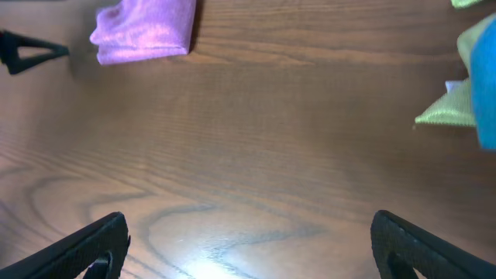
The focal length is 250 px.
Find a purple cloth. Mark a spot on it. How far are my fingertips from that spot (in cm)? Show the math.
Where the fingertips would meet: pixel (245, 230), depth ≈ 9.5 cm
Purple cloth: pixel (142, 32), depth ≈ 33.9 cm
Forward = object depth − fingertip depth = 33.9 − 9.5 = 24.4 cm
Right of the fingertips ≈ -14.0 cm
Down from the fingertips ≈ -17.9 cm
Total distance = √(forward² + right² + down²) = √(24.4² + (-14.0)² + (-17.9)²) = 33.3 cm
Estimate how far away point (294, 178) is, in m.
0.257
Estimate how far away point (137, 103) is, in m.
0.349
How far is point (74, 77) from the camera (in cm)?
40.5
